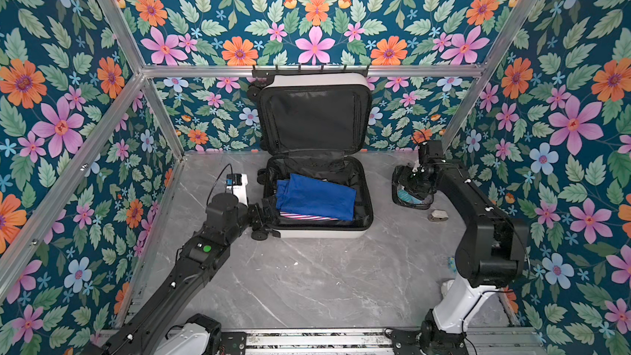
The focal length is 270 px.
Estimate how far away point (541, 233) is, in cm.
76.3
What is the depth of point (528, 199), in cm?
80.2
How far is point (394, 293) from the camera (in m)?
0.846
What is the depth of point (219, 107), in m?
1.073
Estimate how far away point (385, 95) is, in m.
1.042
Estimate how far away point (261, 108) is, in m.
0.902
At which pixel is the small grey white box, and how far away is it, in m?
(436, 215), 0.983 m
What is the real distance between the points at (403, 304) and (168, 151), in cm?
107.8
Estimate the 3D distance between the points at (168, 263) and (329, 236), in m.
0.549
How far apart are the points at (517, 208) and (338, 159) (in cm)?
59.2
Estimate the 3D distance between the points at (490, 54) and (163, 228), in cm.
128.2
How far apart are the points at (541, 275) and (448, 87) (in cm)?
67.1
